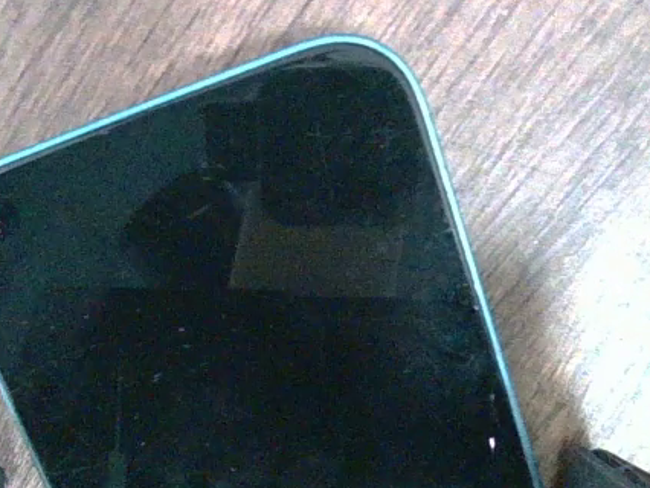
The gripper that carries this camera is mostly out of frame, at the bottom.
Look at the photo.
- Is the teal-rimmed phone located at 247,348 positioned less than 0.04 metres from the arm's fingertips?
- yes
